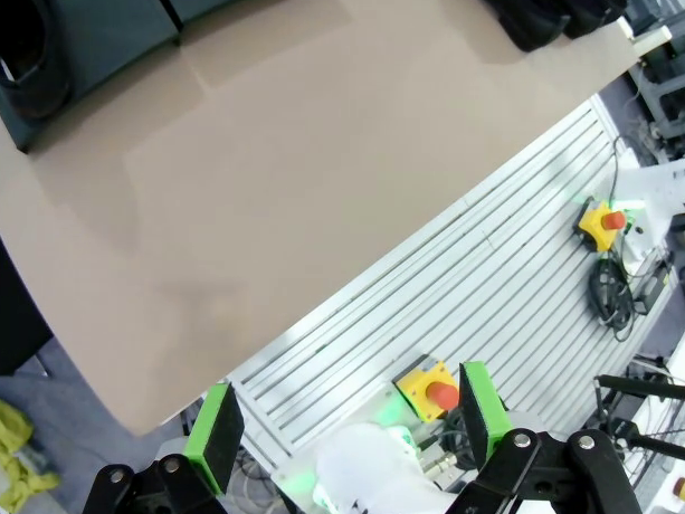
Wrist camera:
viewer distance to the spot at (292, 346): 58.4 cm
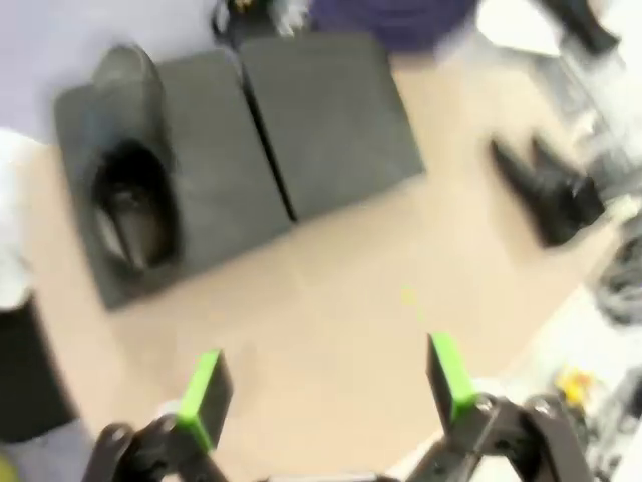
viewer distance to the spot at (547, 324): 58.9 cm
